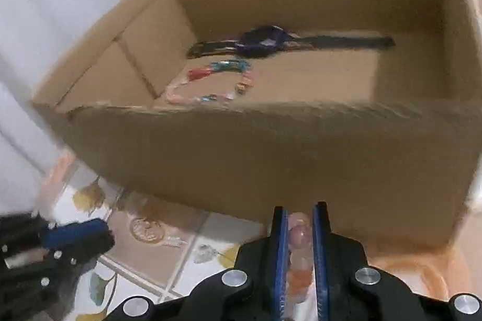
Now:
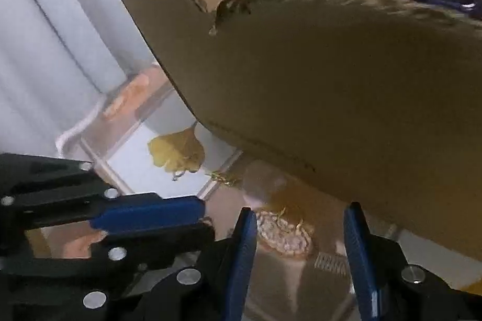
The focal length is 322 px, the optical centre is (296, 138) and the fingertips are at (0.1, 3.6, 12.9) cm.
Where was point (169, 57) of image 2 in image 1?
[71, 140]
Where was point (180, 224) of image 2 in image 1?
[90, 234]
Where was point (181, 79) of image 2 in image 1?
[82, 152]
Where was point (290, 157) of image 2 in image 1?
[152, 185]
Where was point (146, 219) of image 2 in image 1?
[71, 236]
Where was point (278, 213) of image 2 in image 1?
[143, 219]
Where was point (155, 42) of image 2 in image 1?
[60, 132]
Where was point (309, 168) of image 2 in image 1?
[162, 190]
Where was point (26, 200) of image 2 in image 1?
[0, 239]
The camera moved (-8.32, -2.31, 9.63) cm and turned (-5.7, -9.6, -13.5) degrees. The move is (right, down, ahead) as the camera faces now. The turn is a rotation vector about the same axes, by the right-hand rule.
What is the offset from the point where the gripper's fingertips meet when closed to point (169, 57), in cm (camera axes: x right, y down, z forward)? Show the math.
Match in image 1: (71, 140)
Lens distortion: too large to triangulate
Depth by eye ≈ 14.8 cm
Right of the camera ≈ -6.4 cm
Down from the camera ≈ -4.0 cm
From the fingertips = (right, down, depth) − fingertips = (-6.4, -4.0, 14.8) − (0.1, 3.6, 12.9) = (-6.5, -7.6, 1.9) cm
Is that point where the fingertips would close? no
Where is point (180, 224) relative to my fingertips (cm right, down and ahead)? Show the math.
Match in image 1: (90, 234)
Lens distortion: too large to triangulate
Depth by eye ≈ 15.0 cm
Right of the camera ≈ -5.8 cm
Down from the camera ≈ 4.3 cm
From the fingertips = (right, down, depth) − fingertips = (-5.8, 4.3, 15.0) − (0.1, 3.6, 12.9) = (-5.9, 0.7, 2.1) cm
Is that point where the fingertips would close? no
